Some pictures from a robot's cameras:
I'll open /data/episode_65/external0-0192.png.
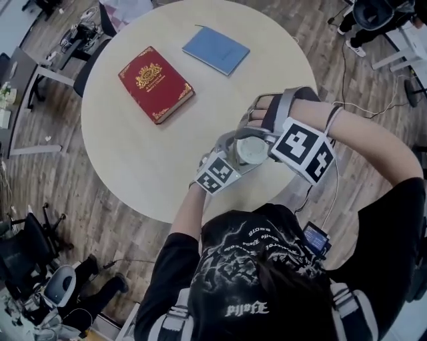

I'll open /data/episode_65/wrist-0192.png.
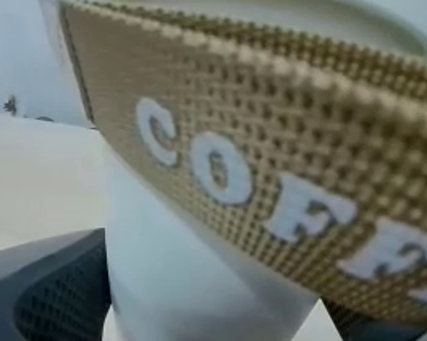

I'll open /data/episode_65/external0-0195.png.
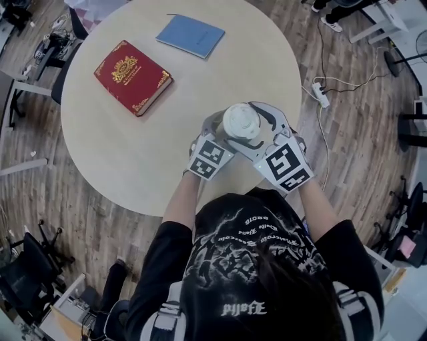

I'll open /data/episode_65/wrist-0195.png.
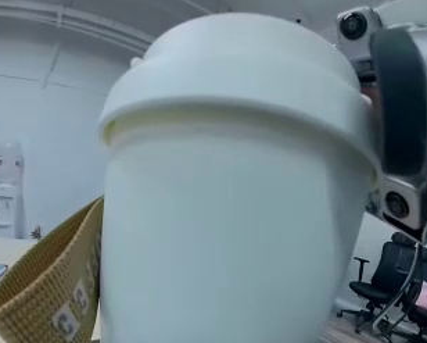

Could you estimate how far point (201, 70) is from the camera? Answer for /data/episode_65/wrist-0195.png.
60 mm
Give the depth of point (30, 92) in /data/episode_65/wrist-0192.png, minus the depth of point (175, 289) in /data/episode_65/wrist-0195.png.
2003 mm
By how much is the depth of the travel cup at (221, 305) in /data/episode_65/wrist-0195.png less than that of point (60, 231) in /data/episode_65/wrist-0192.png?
156 mm
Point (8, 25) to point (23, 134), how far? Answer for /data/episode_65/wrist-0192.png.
2433 mm
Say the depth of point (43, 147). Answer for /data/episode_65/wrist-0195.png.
2134 mm
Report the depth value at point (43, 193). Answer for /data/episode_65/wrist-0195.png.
2056 mm
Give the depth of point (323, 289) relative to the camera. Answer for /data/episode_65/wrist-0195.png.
58 mm
